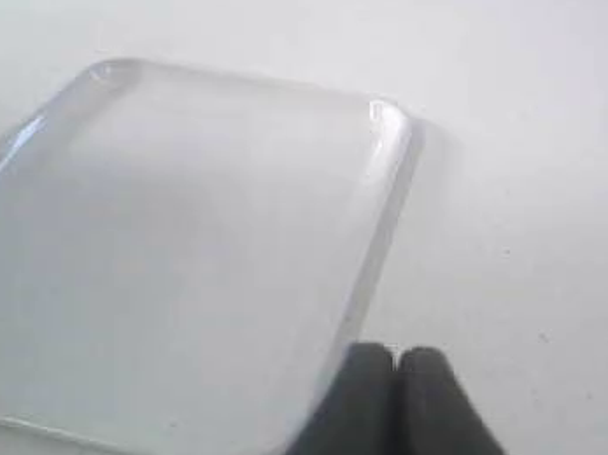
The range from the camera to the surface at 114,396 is 327 millimeters.
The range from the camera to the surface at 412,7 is 619 millimeters.
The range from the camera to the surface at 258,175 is 444 millimeters.
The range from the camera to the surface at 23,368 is 341 millimeters.
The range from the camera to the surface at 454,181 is 434 millimeters.
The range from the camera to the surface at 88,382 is 333 millimeters.
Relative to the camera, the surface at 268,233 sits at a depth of 405 millimeters.
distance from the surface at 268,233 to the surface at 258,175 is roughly 49 millimeters
